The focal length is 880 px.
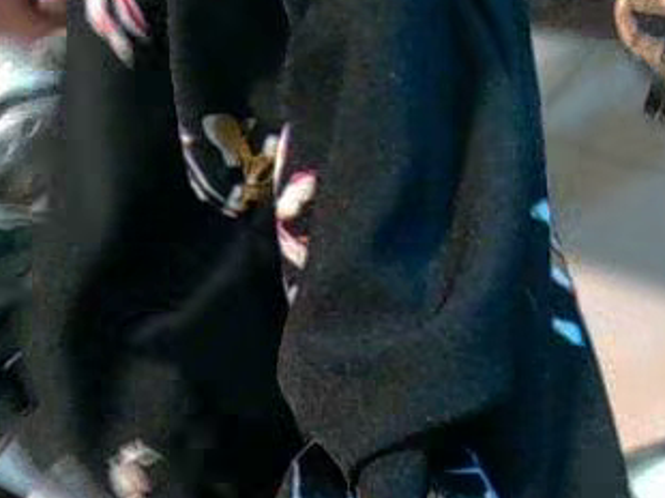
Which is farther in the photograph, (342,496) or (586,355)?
(586,355)

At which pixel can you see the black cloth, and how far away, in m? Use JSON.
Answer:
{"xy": [412, 258], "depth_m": 0.108}

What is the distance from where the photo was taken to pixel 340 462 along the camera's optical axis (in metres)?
0.09

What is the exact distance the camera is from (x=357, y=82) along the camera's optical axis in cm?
11.9

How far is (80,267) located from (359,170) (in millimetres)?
104

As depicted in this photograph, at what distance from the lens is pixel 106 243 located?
0.19m

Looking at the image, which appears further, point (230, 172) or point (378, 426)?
point (230, 172)

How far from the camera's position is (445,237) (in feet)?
0.37

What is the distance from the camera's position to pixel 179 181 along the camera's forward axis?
0.627 ft

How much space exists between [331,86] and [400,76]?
0.02 metres

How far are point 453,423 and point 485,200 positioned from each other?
3.4 cm

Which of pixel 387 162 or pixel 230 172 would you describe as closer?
pixel 387 162

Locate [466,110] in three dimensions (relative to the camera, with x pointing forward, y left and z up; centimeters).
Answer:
(12.2, -1.8, 1.9)

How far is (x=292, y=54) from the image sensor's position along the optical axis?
136 millimetres

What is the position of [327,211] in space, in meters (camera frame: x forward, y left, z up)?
(0.114, 0.001, 0.005)

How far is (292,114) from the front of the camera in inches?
5.36

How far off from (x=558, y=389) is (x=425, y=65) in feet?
0.15

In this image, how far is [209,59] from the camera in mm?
167
